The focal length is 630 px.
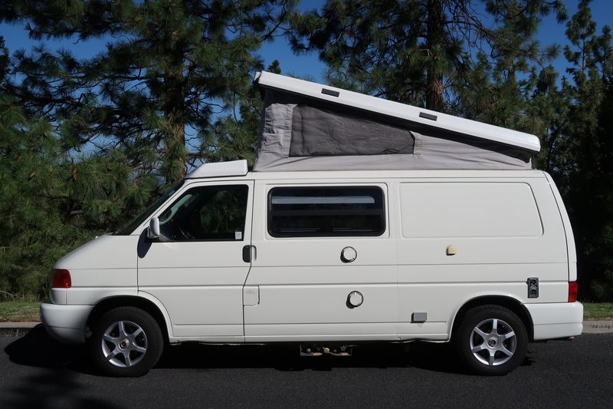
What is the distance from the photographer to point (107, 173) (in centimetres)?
1072

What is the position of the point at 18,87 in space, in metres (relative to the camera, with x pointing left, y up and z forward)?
(5.65, 2.28, 12.41)

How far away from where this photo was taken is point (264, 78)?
6.11 metres

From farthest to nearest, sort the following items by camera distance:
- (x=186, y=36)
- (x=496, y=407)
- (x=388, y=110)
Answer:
(x=186, y=36) > (x=388, y=110) > (x=496, y=407)

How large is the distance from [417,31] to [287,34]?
266 centimetres

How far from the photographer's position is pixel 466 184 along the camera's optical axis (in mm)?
5996

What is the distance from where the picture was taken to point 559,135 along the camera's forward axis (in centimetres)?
2250

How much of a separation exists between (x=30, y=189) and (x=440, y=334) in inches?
304

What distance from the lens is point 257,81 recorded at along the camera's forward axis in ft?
20.2

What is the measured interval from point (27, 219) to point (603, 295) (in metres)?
11.1

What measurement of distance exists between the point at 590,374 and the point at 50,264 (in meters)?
9.22

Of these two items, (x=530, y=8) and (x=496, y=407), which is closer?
(x=496, y=407)

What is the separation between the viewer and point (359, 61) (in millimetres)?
13305

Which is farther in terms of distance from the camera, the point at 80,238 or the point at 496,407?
the point at 80,238

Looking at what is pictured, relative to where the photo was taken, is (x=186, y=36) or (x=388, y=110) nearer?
(x=388, y=110)

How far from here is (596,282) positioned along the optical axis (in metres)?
12.8

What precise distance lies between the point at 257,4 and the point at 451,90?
13.6 feet

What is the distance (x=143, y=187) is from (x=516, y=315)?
277 inches

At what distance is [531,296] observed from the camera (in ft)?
19.2

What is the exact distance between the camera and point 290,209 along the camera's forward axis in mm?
5941

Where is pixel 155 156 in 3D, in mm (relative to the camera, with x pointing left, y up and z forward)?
(2642, 834, 11125)

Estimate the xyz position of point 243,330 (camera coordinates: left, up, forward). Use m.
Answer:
(0.58, -1.16, 5.84)

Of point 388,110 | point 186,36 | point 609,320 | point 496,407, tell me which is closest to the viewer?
point 496,407
